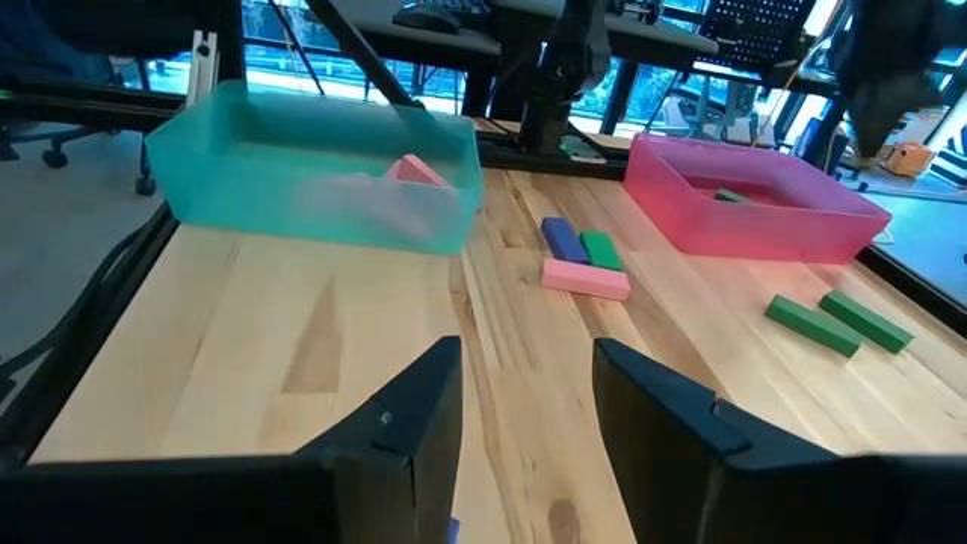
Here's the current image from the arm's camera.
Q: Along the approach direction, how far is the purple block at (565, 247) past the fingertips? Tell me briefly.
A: About 33.7 centimeters, forward only.
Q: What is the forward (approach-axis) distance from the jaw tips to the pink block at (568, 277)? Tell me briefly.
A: 29.0 centimeters in the pointing direction.
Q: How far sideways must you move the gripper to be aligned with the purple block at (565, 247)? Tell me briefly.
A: 5.4 centimeters right, approximately.
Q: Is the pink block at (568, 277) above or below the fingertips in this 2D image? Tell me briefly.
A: In the 2D image, the pink block at (568, 277) is above the fingertips.
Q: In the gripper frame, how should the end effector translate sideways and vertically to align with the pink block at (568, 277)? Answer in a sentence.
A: It's 5.1 centimeters right and 9.3 centimeters down in the gripper's frame.
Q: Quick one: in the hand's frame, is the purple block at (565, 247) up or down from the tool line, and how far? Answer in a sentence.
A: It's 8.2 centimeters down.
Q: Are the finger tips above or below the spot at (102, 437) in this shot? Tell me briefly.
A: The finger tips appear above the spot at (102, 437) in the shot.
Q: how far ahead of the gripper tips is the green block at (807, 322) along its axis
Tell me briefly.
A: Approximately 28.8 centimeters.
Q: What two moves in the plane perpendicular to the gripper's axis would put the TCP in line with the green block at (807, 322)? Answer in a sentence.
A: It's 26.2 centimeters right and 13.5 centimeters down.
